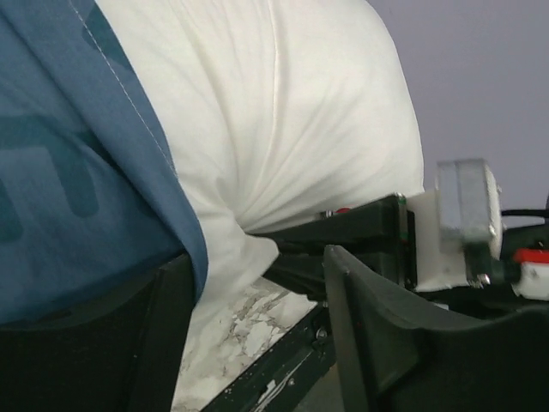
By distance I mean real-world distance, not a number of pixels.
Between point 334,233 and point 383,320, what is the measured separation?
0.148 m

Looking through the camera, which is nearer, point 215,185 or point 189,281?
point 189,281

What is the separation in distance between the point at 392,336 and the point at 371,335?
0.016m

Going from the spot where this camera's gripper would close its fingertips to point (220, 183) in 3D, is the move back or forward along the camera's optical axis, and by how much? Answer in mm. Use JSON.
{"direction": "forward", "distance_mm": 27}

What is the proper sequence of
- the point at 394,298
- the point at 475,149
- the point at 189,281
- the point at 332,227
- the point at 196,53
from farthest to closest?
1. the point at 475,149
2. the point at 332,227
3. the point at 196,53
4. the point at 189,281
5. the point at 394,298

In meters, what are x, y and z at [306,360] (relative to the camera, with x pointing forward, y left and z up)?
(0.585, -0.051, -0.262)

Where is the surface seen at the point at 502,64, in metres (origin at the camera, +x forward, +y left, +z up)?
(0.607, -0.410, 0.266)

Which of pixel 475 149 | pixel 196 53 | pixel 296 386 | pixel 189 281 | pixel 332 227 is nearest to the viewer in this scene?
pixel 189 281

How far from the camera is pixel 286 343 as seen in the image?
21.79 inches

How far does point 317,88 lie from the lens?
9.09 inches

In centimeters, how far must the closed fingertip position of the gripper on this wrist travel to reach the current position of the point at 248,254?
5.3

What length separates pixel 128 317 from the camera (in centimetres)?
7.9

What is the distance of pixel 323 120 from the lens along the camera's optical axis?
0.785 feet

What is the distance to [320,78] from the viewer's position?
9.16 inches

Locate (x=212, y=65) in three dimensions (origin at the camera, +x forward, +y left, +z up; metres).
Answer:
(0.172, 0.034, 0.074)

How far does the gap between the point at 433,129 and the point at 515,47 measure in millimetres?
195

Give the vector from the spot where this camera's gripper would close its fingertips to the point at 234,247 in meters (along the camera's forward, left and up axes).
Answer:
(0.037, 0.017, -0.002)

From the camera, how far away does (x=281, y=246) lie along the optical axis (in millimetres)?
236

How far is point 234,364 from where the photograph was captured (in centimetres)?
47.8

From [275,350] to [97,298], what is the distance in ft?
1.622

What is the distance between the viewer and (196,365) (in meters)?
0.434

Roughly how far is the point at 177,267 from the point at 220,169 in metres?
0.067

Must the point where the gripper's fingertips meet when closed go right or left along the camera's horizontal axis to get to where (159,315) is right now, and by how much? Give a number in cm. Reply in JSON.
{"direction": "left", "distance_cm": 2.8}

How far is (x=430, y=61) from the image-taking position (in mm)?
682

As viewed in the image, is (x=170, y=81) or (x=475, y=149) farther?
(x=475, y=149)

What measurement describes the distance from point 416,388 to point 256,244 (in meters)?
0.157
